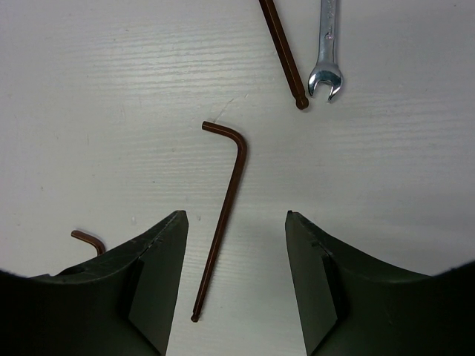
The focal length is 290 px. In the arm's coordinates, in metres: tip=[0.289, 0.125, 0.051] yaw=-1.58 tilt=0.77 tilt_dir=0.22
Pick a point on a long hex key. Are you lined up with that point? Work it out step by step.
Long hex key: pixel (213, 127)
Going straight down, the gripper lands at: (252, 199)
Gap right in the image ≈ -0.024 m
Gap up in the image ≈ 0.048 m
Image right, in the arm's axes = (cos(yaw), sin(yaw)) = (cos(-1.58), sin(-1.58)) = (-0.009, -1.000)
Image up, in the arm's axes = (-sin(yaw), cos(yaw)) = (1.000, -0.009)
Move = gap right · image right + gap up · image up = -0.024 · (-0.009, -1.000) + 0.048 · (1.000, -0.009) = (0.048, 0.024) m
Target = tip + move = (0.289, 0.125) + (0.048, 0.024) = (0.337, 0.149) m
Length of the move = √(0.048² + 0.024²) = 0.054 m
Lined up (within 0.02 m)? 0.054 ≥ 0.02, so no
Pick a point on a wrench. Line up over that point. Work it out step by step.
Wrench: pixel (327, 73)
Going straight down, the gripper lands at: (252, 199)
Gap right in the image ≈ 0.047 m
Gap up in the image ≈ 0.078 m
Image right, in the arm's axes = (cos(yaw), sin(yaw)) = (cos(-1.58), sin(-1.58)) = (-0.009, -1.000)
Image up, in the arm's axes = (-sin(yaw), cos(yaw)) = (1.000, -0.009)
Move = gap right · image right + gap up · image up = 0.047 · (-0.009, -1.000) + 0.078 · (1.000, -0.009) = (0.078, -0.048) m
Target = tip + move = (0.289, 0.125) + (0.078, -0.048) = (0.367, 0.077) m
Length of the move = √(0.078² + (-0.048)²) = 0.092 m
Lined up already (within 0.02 m)? 0.092 ≥ 0.02, so no
